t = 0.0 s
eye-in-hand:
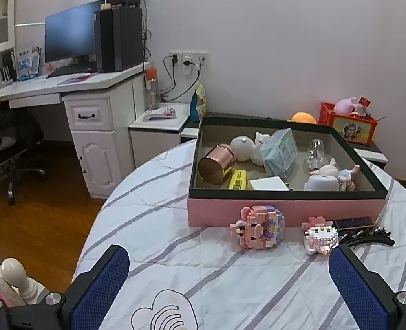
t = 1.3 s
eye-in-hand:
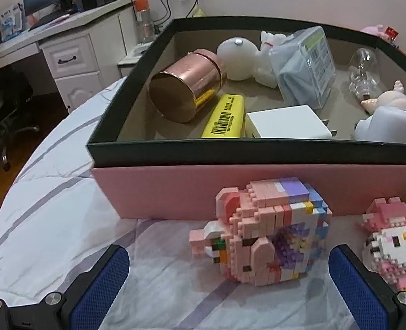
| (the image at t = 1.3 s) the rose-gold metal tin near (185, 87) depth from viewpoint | 6.5 inches. |
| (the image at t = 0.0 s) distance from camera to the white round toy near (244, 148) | 15.8 inches. |
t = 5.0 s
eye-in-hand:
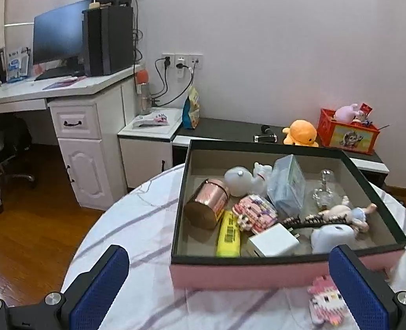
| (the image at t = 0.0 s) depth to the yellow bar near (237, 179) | 14.2 inches. |
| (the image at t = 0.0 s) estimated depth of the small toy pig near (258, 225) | 10.1 inches. |
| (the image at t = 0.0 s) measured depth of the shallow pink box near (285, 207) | 11.0 inches. |
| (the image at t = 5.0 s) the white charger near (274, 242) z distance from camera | 10.0 inches. |
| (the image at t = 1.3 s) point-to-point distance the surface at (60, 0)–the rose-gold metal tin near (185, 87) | 59.1 inches. |
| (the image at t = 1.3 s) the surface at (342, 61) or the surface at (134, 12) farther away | The surface at (134, 12). |
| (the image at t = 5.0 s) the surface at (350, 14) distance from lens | 38.5 inches. |
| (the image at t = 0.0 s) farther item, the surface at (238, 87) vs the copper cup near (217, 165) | The surface at (238, 87). |
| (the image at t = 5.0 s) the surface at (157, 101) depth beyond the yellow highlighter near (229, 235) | 46.8 inches. |
